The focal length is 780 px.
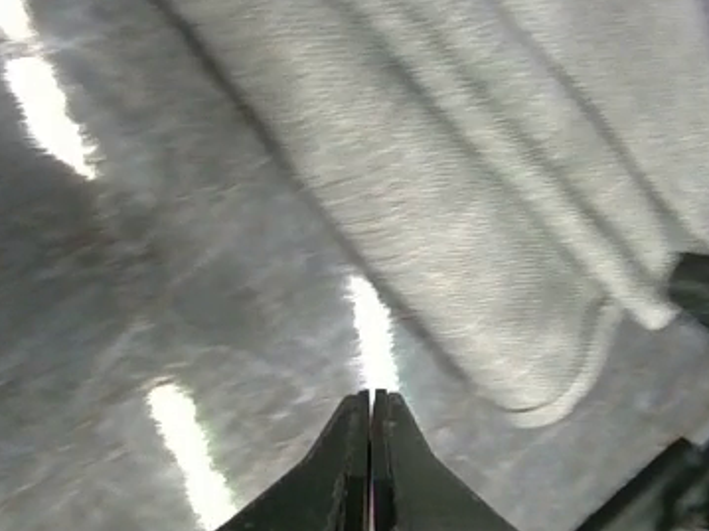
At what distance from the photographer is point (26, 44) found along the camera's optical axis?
11.5 cm

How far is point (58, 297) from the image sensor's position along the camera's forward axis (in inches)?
5.25

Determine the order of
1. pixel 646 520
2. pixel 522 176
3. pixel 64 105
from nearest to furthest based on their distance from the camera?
pixel 64 105 → pixel 522 176 → pixel 646 520

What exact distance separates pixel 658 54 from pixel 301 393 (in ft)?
0.364

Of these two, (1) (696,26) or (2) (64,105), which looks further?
(1) (696,26)

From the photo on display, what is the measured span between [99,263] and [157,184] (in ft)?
0.055

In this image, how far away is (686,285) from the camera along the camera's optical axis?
127 mm

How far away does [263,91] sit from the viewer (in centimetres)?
12.8

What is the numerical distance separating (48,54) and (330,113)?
4.5 cm

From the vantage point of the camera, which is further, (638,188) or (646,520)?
(646,520)

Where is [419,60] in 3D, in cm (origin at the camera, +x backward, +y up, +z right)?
(-13.9, 3.6, 1.2)

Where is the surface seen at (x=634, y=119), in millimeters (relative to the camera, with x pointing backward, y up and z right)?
(-170, 32, 62)

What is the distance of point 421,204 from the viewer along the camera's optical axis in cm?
15.7

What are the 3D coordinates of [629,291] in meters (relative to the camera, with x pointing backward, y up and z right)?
(-0.200, -0.007, 0.072)

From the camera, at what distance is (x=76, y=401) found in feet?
0.470

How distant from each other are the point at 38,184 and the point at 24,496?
61 mm

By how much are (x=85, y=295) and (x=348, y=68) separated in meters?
0.060

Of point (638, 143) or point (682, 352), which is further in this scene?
point (682, 352)

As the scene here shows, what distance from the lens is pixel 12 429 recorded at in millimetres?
137

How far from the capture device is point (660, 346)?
29.5 centimetres

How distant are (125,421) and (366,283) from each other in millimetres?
61

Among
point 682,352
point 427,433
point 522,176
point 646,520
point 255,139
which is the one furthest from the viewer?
point 646,520

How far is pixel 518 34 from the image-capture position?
0.477ft
